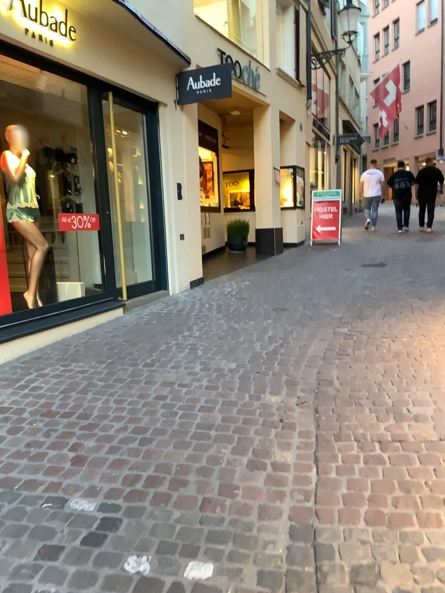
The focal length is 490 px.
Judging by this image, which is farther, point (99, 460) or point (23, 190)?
point (23, 190)

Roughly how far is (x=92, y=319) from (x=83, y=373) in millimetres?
1326

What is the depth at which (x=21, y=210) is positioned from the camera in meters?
4.66

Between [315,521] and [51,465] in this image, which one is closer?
[315,521]

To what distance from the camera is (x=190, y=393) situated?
10.1 feet

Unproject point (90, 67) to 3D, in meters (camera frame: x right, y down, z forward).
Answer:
(-1.23, -2.10, 4.65)

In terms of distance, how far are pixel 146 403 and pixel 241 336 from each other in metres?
1.47

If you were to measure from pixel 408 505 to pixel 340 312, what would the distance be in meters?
3.01

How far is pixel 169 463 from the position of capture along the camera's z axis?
231cm

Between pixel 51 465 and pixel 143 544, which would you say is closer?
pixel 143 544

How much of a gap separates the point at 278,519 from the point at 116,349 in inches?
92.0

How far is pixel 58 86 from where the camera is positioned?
456 cm

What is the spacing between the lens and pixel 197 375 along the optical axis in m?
3.40

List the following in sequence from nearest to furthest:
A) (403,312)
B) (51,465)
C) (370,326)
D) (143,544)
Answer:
(143,544), (51,465), (370,326), (403,312)

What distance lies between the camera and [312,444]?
2.46 metres

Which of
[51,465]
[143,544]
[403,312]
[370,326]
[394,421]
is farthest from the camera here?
[403,312]

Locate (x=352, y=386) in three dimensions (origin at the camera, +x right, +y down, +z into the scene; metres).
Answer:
(0.82, 0.61, 3.10)

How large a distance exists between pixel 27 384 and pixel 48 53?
8.97 ft

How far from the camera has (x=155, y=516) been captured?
1941 millimetres

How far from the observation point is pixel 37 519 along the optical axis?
1933mm

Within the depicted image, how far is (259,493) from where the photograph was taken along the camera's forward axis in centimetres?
209

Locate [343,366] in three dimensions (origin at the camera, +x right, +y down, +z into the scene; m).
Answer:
(0.86, 0.54, 3.48)

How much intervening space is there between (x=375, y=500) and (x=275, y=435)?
2.22 ft
